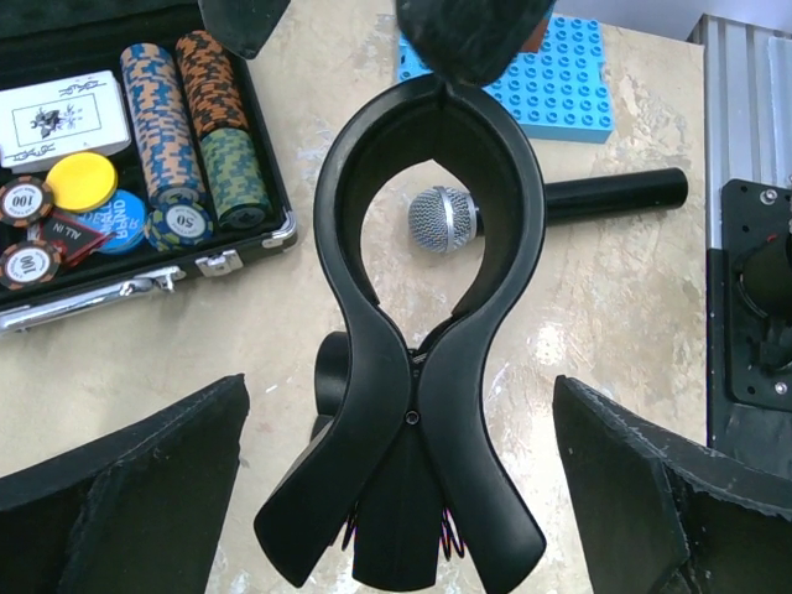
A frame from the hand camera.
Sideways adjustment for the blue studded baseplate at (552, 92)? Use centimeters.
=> Right 12.0 cm.
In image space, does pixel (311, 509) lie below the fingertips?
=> Yes.
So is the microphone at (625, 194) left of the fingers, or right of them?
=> Right.
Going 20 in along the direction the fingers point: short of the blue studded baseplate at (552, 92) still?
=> No.
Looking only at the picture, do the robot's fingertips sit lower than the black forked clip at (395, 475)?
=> No.
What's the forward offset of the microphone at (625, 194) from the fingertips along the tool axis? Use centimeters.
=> About 27.8 cm.
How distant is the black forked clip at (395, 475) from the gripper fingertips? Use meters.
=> About 0.051 m.
